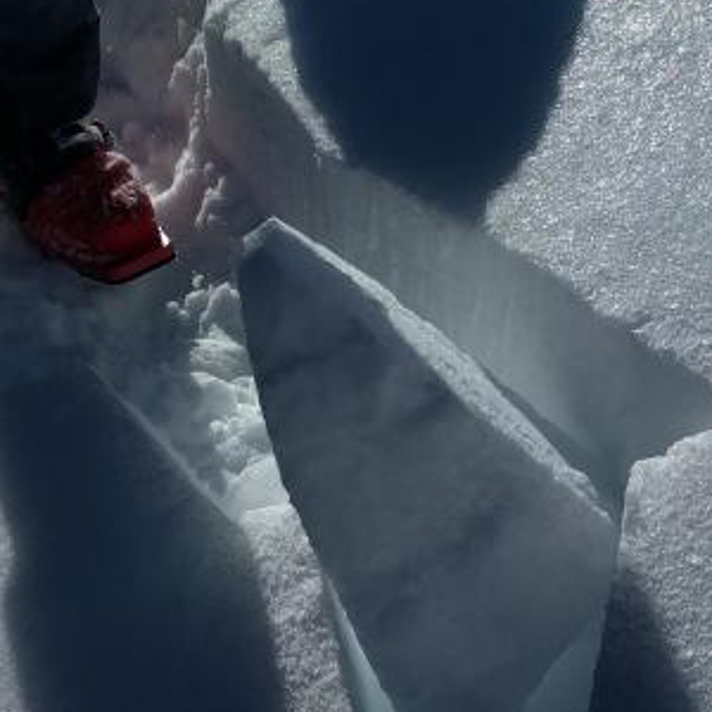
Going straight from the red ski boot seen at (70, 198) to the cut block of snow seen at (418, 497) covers 0.73 m.
